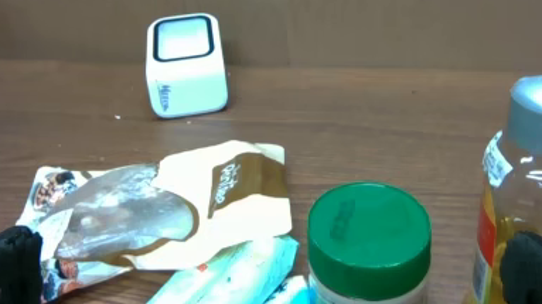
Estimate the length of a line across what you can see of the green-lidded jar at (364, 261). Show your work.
Physical size ≈ 6.0 cm
Opposite edges: (310, 261), (429, 261)
Size in pixels = 429 - 310 = 119 px
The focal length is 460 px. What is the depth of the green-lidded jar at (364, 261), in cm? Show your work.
Distance from the camera = focal length * physical size / size in pixels = 460 * 6.0 / 119 = 23.2 cm
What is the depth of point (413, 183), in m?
0.40
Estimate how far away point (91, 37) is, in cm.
73.8
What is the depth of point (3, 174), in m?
0.46
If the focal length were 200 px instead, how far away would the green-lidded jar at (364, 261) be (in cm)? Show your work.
Distance from the camera = focal length * physical size / size in pixels = 200 * 6.0 / 119 = 10.1 cm
